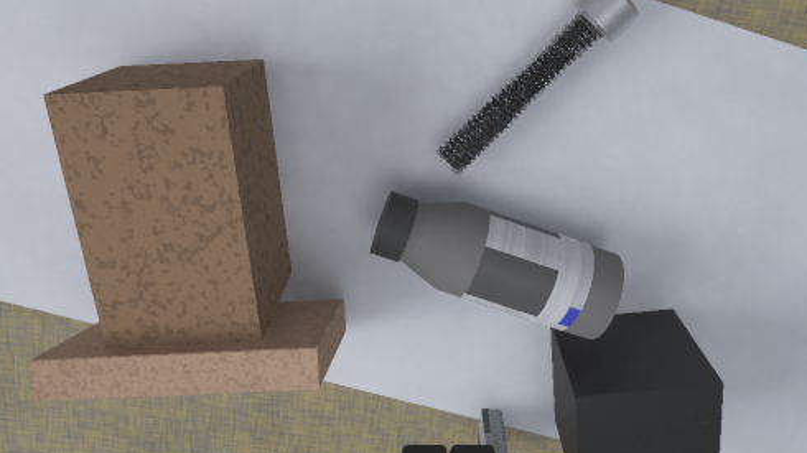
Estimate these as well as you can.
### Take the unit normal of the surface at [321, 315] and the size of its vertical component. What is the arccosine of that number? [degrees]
75 deg

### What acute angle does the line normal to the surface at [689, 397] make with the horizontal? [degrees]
90 deg

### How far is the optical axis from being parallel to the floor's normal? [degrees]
23 deg

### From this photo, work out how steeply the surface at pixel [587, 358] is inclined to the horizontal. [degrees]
90 deg

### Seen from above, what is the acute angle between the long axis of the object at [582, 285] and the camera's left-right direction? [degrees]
19 deg

